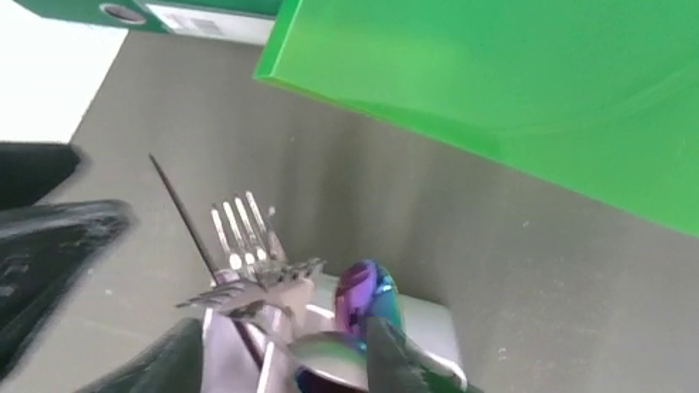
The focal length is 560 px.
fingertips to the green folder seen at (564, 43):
22.1 centimetres
